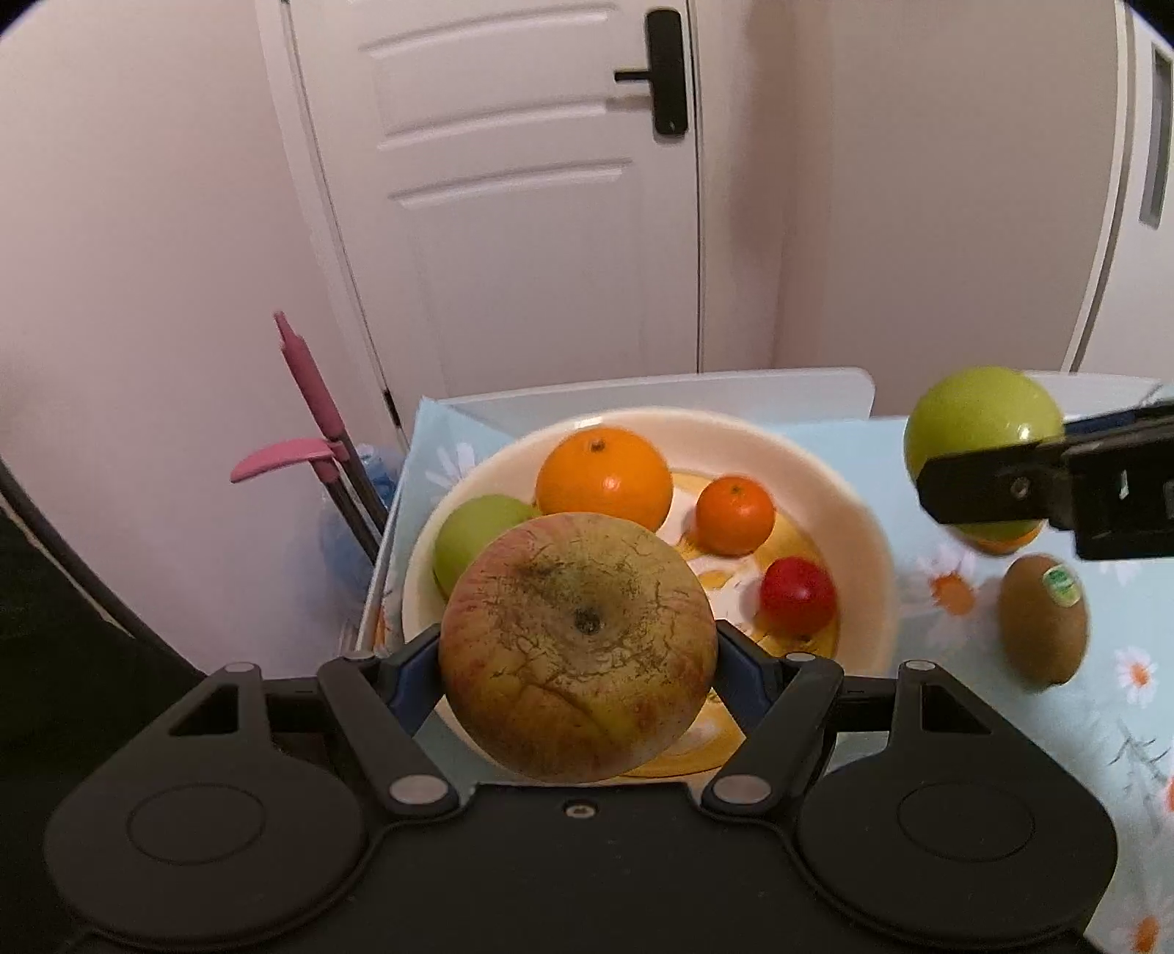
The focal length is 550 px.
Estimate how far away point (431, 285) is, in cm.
110.5
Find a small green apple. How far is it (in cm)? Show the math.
Pixel: (478, 521)
Endpoints: (432, 569), (513, 497)
Apparent span = √((513 − 432)² + (569 − 497)²) = 108 px
Real span ≈ 4.3 cm
Distance from the camera = focal length × real span / apparent span = 550 × 4.3 / 108 = 21.9 cm
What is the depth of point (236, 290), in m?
0.744
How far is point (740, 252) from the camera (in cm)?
107.2
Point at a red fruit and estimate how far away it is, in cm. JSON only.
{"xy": [797, 597], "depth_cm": 20.0}
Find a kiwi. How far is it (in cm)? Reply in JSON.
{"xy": [1041, 597], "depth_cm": 17.6}
